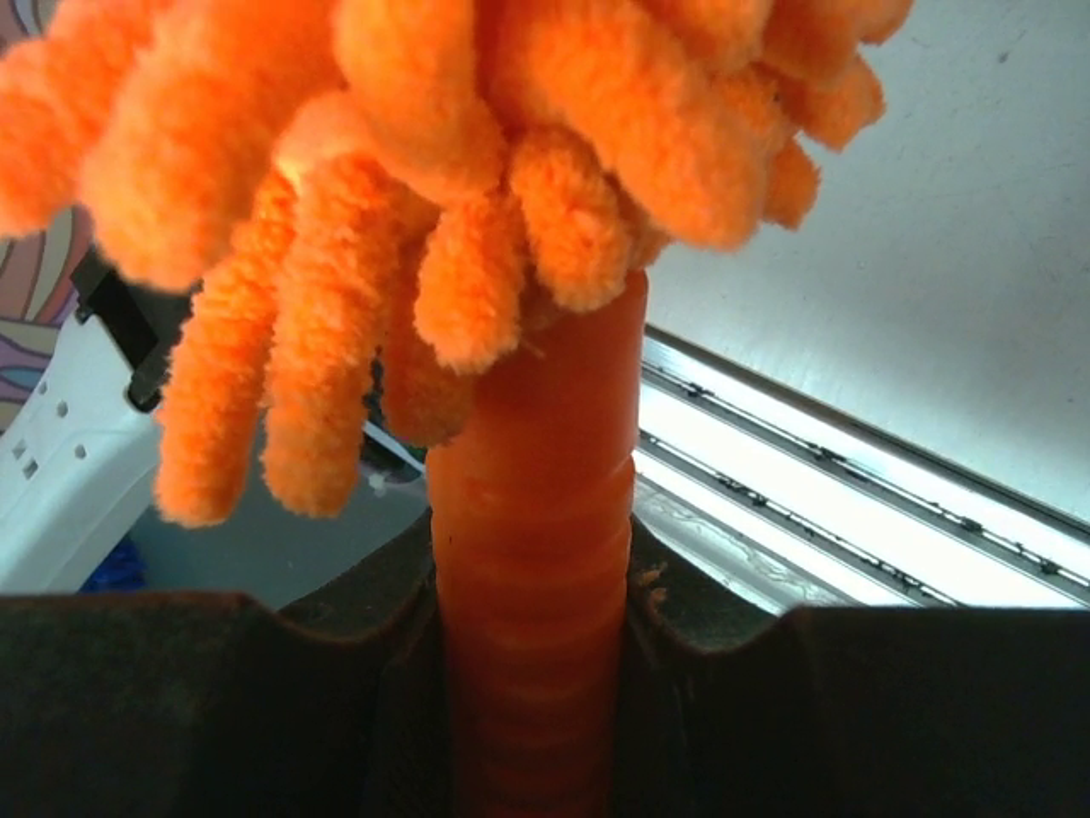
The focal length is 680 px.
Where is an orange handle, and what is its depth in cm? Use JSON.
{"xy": [532, 486], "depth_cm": 7.5}
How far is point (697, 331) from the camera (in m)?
0.282
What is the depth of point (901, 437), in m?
0.245
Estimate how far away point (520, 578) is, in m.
0.079
